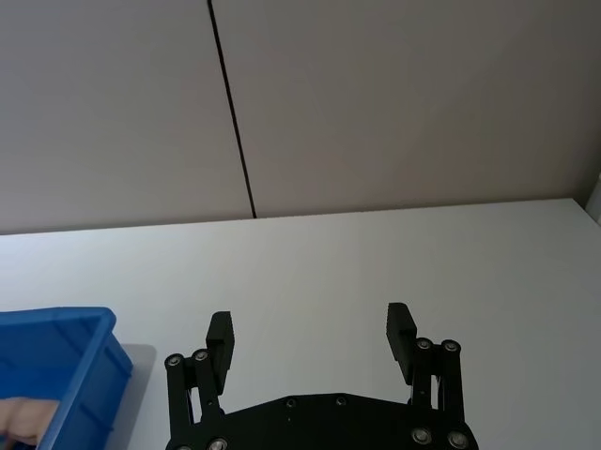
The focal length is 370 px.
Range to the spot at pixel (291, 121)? approx. 42.9 centimetres
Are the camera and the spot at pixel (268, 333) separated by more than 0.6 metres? no
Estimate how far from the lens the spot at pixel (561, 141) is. approx. 43.2 centimetres
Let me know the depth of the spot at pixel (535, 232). approx. 44.2 centimetres
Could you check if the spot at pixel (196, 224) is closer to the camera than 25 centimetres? no
